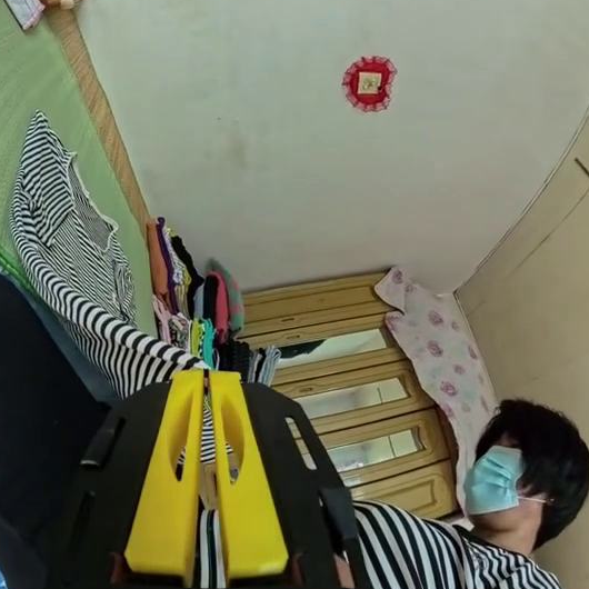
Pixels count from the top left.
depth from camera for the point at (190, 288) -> 57.8 in
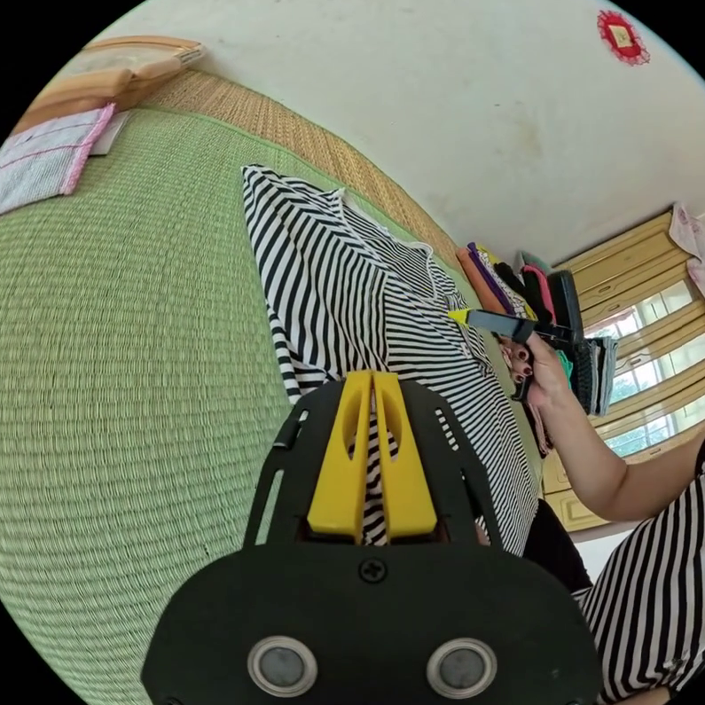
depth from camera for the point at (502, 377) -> 28.8 in
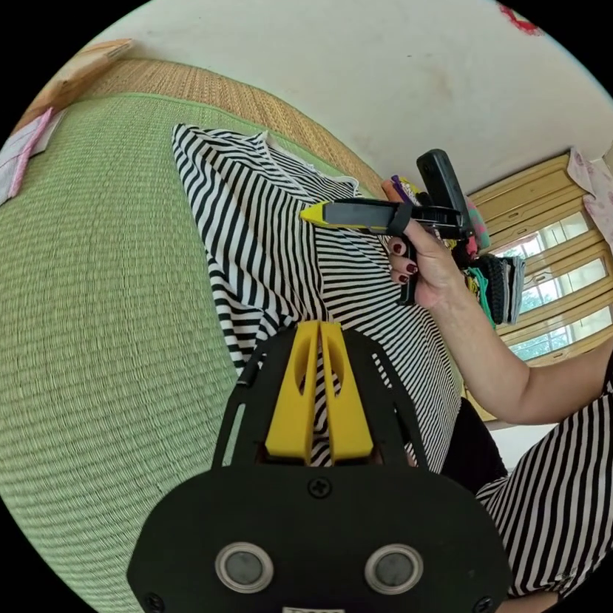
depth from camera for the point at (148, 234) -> 6.1 in
